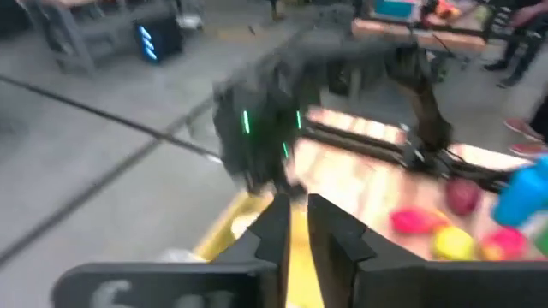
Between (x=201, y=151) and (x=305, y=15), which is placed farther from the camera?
(x=305, y=15)

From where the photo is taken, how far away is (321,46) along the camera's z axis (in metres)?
0.344

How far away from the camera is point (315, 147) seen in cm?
86.1

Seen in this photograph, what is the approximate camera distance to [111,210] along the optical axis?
5.698 feet

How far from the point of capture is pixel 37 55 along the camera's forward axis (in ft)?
12.038

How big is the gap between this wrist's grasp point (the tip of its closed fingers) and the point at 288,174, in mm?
320

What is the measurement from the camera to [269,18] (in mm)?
4751

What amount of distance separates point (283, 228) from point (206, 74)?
337.9cm

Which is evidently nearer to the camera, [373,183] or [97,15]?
[373,183]

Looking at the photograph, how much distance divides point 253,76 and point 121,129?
244.6 centimetres

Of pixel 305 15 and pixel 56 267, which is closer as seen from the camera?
pixel 56 267

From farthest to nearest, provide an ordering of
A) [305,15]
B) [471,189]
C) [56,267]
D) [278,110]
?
[305,15] > [56,267] > [471,189] > [278,110]

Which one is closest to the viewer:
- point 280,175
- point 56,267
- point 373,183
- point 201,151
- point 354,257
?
point 354,257

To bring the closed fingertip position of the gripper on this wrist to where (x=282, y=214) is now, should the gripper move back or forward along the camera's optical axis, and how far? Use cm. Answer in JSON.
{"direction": "back", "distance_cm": 2.5}

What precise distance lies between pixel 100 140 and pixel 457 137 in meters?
2.976

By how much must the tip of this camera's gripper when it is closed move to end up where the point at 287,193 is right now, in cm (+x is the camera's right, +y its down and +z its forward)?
(0.7, 3.5, 29.3)

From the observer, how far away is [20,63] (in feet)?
11.334

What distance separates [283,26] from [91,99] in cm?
303.0

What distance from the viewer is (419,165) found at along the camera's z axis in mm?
768

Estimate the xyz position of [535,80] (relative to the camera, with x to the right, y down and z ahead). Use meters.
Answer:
(2.877, -0.839, 3.035)

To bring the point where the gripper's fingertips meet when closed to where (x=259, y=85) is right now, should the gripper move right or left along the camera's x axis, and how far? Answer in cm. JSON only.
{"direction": "left", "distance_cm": 3.1}

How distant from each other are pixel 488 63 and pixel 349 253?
422.4 cm

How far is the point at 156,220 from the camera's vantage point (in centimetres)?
167.7

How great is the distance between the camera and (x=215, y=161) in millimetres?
2078

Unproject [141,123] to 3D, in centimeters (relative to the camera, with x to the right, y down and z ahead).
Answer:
(-119.6, -29.5, 246.3)

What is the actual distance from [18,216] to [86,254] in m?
0.623

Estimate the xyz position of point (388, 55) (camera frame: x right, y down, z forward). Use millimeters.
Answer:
(166, -150, 407)
